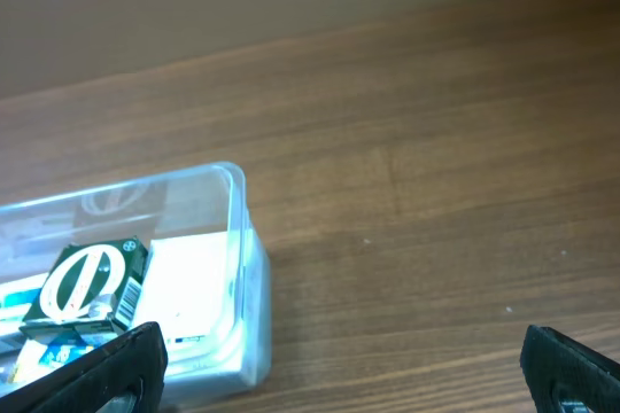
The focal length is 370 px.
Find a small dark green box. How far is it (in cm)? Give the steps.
Position in the image: (83, 308)
Edge pixels: (70, 343), (98, 244)
Apparent size = √((98 − 70)² + (343 − 244)²) = 103 px
Physical size ≈ 6.8 cm
Distance from the camera = focal length × physical size / apparent size = 370 × 6.8 / 103 = 24.4 cm
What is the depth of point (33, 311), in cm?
24.5
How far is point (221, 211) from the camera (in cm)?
26.9
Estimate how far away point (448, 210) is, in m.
0.326
